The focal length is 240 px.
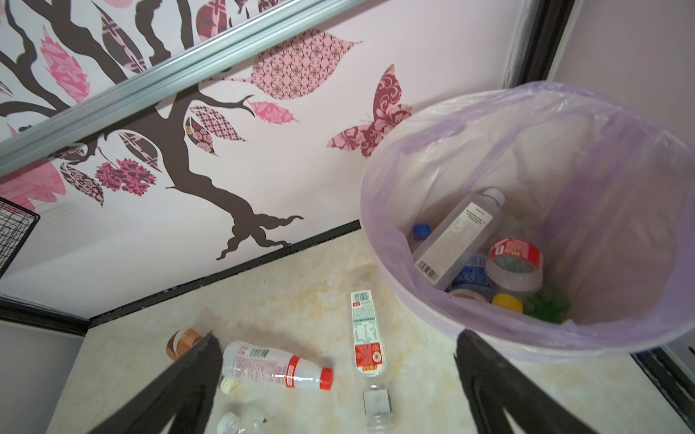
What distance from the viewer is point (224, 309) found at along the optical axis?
0.57 m

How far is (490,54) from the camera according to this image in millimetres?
420

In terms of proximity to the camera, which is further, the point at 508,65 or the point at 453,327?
the point at 508,65

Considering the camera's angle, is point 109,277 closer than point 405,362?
No

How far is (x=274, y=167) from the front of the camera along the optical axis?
48.9 centimetres

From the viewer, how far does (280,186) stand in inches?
20.75

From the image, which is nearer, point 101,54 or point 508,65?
point 101,54

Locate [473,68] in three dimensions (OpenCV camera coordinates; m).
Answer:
(0.241, -0.229, 0.431)

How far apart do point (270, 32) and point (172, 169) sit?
29.9 centimetres

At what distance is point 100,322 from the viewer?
26.97 inches

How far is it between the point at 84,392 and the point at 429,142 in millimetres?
886

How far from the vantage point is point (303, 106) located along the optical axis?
1.362ft

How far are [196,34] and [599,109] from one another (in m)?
0.46

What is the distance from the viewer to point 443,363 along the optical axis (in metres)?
0.40

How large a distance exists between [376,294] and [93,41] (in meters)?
0.55

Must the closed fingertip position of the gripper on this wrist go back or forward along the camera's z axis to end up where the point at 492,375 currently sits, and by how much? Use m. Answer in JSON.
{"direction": "back", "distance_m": 0.021}

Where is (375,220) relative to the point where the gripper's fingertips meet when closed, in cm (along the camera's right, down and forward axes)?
(3.9, -3.7, 15.3)

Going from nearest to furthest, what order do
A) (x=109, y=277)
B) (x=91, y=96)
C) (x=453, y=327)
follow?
1. (x=453, y=327)
2. (x=91, y=96)
3. (x=109, y=277)

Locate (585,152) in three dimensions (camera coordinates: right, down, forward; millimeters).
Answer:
(263, -53, 257)

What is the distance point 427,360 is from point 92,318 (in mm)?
913

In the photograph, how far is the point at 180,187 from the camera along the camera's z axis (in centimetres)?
47.4

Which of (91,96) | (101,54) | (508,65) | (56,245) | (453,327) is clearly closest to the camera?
(453,327)

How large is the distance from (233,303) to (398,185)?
0.48 meters

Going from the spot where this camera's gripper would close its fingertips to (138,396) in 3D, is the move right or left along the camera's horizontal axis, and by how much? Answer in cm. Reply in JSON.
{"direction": "left", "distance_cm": 5.3}

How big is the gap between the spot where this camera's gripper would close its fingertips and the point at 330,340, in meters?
0.42

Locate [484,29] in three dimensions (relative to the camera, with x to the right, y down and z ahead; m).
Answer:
(0.234, -0.263, 0.386)

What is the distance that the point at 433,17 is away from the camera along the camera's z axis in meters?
0.36
